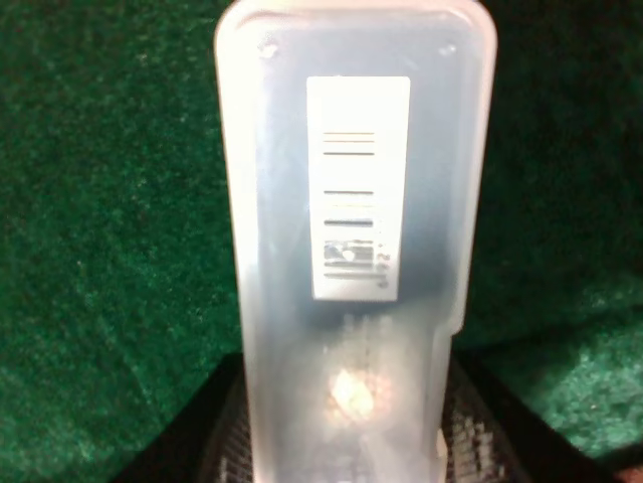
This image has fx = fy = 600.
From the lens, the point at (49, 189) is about 7.2 inches away.
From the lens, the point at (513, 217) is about 6.0 inches away.
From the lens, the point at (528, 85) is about 5.4 inches away.
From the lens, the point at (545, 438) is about 3.6 inches away.
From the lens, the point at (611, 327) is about 6.3 inches away.
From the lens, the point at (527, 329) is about 6.5 inches away.
